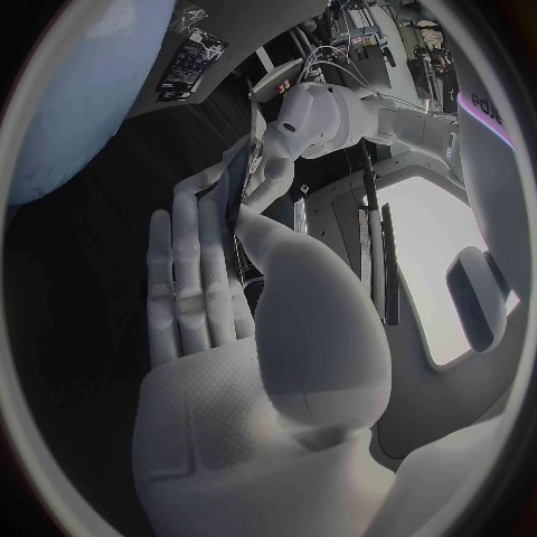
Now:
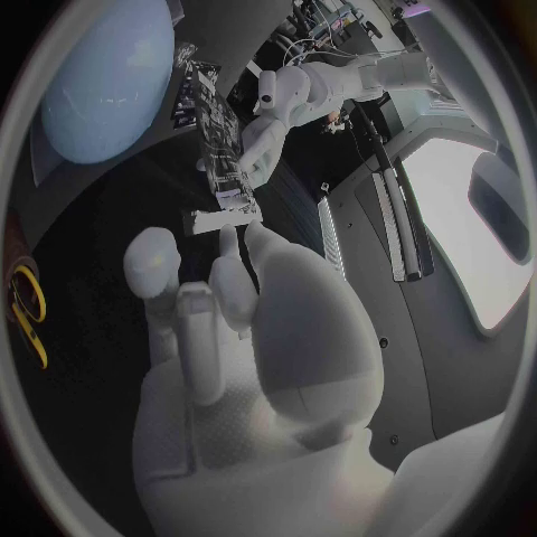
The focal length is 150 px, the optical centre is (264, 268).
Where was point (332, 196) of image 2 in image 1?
[310, 199]
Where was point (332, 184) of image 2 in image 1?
[312, 187]
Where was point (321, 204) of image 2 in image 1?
[298, 204]
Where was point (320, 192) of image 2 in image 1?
[299, 193]
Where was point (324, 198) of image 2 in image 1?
[302, 199]
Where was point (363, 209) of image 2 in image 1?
[337, 222]
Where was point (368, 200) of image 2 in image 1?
[344, 215]
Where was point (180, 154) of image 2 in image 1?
[162, 124]
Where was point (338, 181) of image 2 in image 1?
[318, 187]
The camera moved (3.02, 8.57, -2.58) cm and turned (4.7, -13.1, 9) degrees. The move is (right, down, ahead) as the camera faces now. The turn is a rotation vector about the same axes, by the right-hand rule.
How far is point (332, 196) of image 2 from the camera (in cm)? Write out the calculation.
Match in image 1: (310, 199)
Lens distortion: too large to triangulate
Estimated depth ~ 260.1 cm
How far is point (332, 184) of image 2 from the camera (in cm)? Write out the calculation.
Match in image 1: (312, 187)
Lens distortion: too large to triangulate
Estimated depth ~ 265.4 cm
